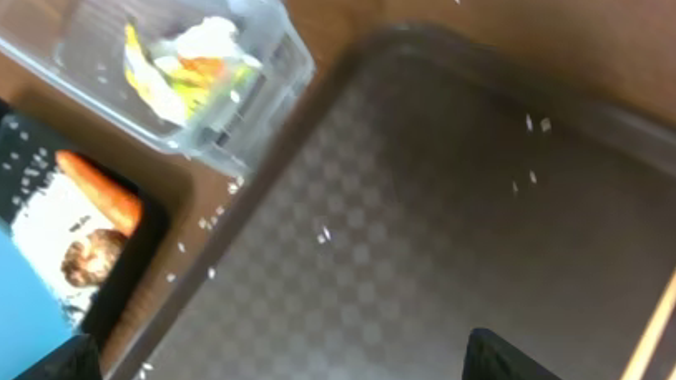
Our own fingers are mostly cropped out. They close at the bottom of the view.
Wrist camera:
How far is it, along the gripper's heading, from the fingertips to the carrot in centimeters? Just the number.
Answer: 30.0
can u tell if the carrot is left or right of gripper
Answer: left
